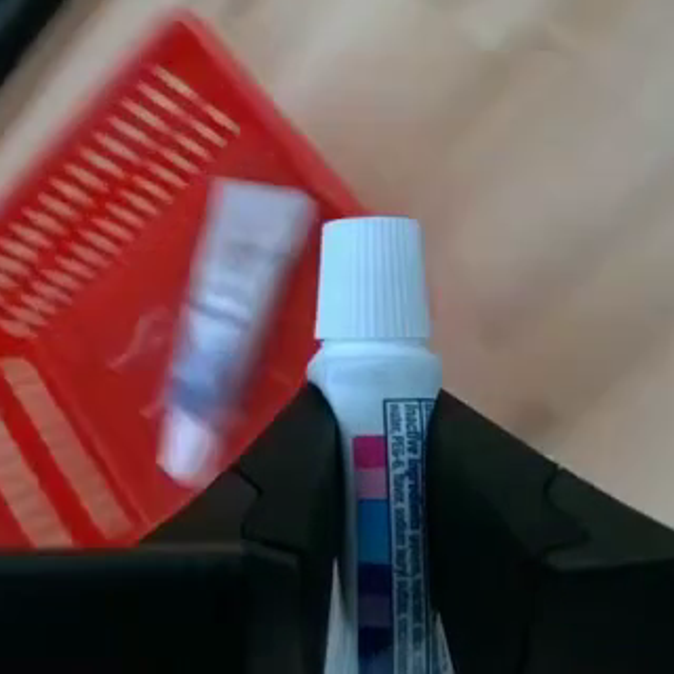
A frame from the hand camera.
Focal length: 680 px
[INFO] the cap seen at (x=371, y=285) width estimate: 0.016 m
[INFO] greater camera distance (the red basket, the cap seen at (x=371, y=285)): The red basket
